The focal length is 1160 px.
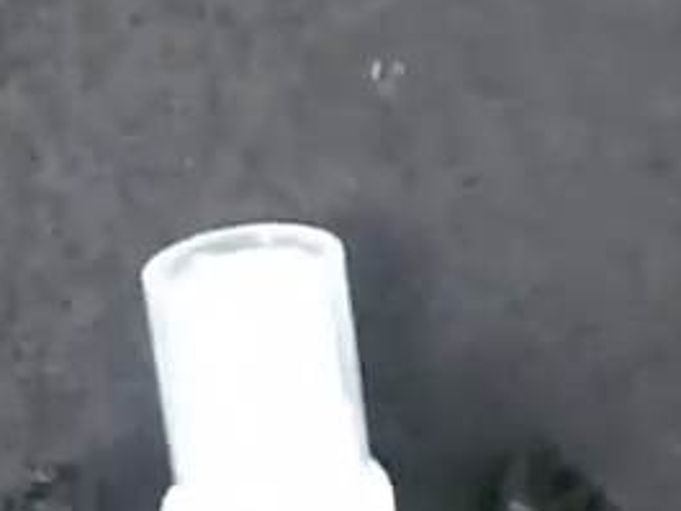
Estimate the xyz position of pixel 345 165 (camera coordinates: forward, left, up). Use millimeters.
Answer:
(118, 0, 9)

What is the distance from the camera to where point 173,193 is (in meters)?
0.118

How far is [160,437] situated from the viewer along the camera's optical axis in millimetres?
127

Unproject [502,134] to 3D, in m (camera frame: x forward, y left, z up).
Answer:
(0.117, -0.016, 0.012)

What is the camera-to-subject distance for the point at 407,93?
116mm

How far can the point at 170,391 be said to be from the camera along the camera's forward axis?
116mm

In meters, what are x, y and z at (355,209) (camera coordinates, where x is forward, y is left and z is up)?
(0.119, -0.002, 0.005)

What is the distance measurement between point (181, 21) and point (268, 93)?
0.011m

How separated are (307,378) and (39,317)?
0.102 ft

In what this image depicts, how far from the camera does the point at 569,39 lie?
0.378 ft

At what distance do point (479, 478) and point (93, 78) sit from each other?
0.060 meters

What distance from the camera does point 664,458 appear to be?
0.130m

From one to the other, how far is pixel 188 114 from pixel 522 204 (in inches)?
1.36

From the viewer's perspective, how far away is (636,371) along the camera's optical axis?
0.126 meters

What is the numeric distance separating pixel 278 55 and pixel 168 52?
1.1 centimetres

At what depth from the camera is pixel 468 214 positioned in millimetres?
119

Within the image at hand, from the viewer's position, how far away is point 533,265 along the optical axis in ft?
0.398

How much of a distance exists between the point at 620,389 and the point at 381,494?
28 millimetres
